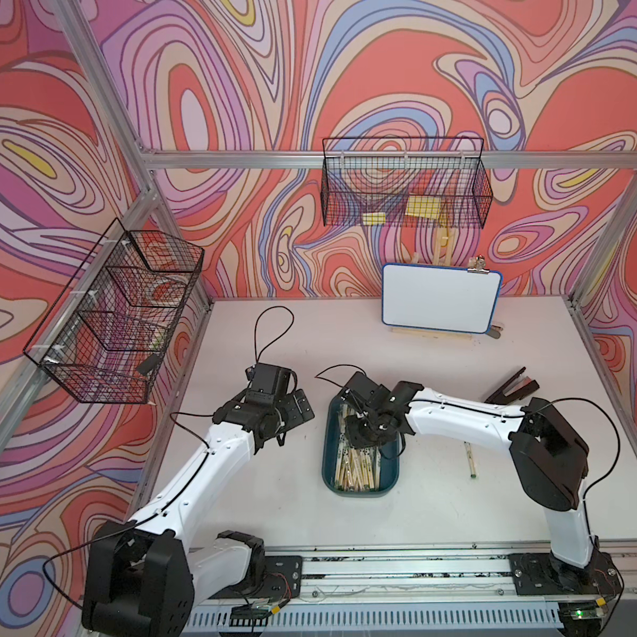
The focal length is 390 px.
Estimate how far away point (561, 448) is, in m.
0.525
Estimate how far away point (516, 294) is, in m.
1.267
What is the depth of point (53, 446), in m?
0.687
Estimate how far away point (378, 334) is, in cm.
111.8
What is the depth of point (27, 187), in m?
0.631
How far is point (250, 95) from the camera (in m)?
0.831
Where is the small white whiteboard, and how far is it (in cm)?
(447, 298), 99.9 cm
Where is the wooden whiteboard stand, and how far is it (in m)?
(442, 247), 0.936 m
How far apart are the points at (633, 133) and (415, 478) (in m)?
0.928
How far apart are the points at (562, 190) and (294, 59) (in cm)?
70.6
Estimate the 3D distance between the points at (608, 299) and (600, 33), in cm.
64.0
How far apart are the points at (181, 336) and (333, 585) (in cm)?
78.7
